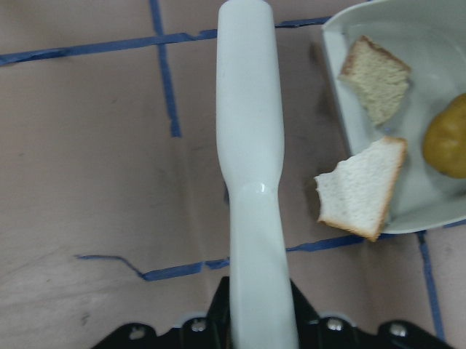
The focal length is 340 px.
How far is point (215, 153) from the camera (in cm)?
35.0
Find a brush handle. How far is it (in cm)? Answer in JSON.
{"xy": [250, 115], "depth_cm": 14.1}
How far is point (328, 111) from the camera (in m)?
0.361
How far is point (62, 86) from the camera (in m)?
0.343
